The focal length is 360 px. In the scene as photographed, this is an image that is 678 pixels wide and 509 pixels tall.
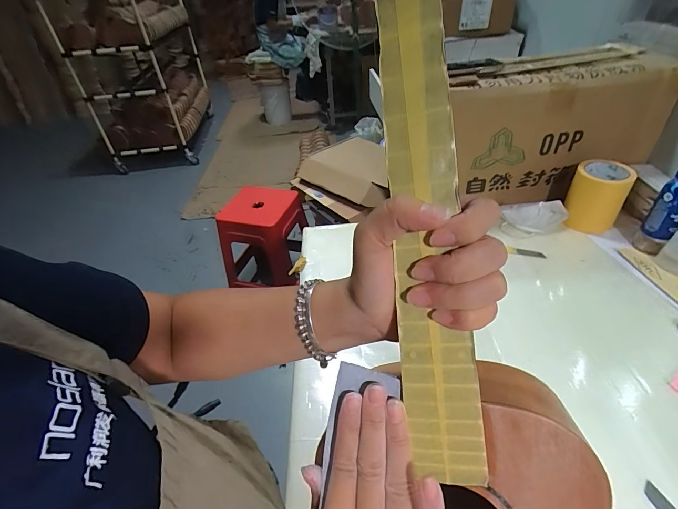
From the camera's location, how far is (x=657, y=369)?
1.696 ft

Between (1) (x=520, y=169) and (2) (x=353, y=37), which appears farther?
(2) (x=353, y=37)

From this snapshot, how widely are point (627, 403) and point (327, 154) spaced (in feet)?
4.032

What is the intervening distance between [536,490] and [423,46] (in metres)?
0.261

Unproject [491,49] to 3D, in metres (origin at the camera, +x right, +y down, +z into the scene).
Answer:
(0.517, -0.696, 1.213)

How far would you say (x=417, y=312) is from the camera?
21.1 centimetres

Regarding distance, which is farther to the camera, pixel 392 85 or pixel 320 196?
pixel 320 196

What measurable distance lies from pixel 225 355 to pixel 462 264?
0.199 meters

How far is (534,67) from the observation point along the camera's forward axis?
0.726 m

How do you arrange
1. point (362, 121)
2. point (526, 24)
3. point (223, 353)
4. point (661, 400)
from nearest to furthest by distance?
point (223, 353) → point (661, 400) → point (526, 24) → point (362, 121)

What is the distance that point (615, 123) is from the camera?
28.63 inches

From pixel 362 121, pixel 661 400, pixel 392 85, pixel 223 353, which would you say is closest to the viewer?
pixel 392 85

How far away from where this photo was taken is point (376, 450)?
213 mm

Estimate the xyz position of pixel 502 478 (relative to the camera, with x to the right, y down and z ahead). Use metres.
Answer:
(0.098, 0.134, 0.215)

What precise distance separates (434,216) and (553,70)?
72.2cm

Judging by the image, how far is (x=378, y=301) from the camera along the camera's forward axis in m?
0.214

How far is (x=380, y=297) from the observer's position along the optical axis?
0.213 m

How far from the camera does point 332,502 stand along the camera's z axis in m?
0.213

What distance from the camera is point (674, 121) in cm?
72.5

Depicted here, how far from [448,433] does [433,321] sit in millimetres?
70

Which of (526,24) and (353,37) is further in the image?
(353,37)

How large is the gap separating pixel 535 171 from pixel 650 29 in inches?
15.58

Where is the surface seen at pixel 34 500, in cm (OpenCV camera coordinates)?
(-11.9, 9.6, 14.0)
